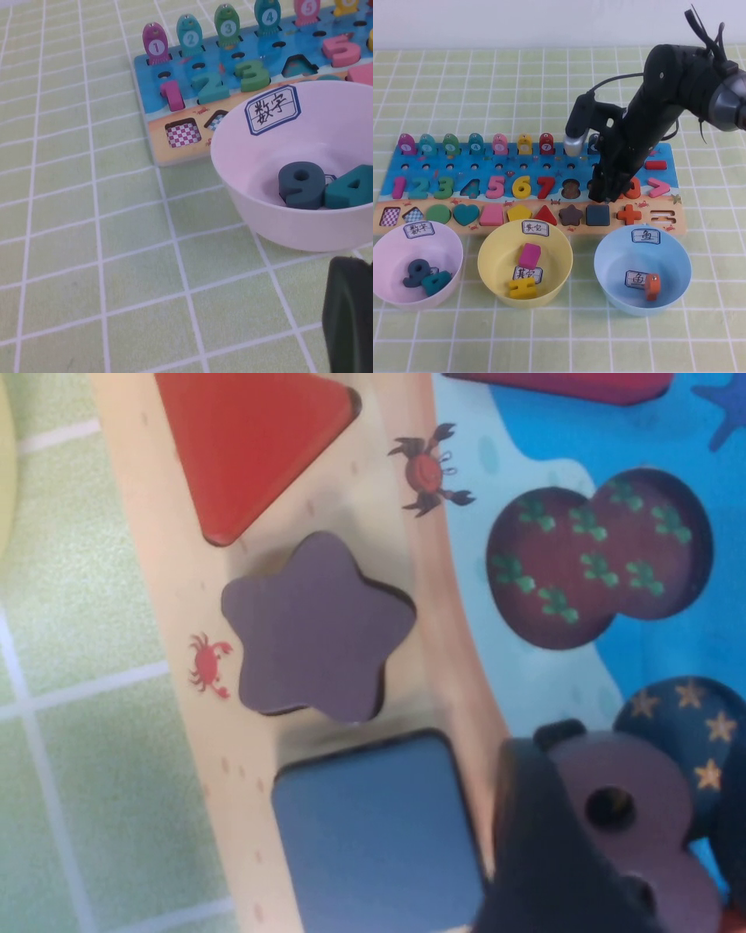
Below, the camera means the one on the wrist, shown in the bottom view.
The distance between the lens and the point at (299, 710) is 5.2 inches.
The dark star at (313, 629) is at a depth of 4.9 inches.
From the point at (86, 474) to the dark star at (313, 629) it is 2.1 inches.
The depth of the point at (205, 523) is 5.1 inches.
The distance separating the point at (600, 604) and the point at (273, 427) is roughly 2.6 inches.
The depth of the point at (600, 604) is 5.1 inches.
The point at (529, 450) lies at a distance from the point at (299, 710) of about 2.5 inches.
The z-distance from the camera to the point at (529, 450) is 5.1 inches.
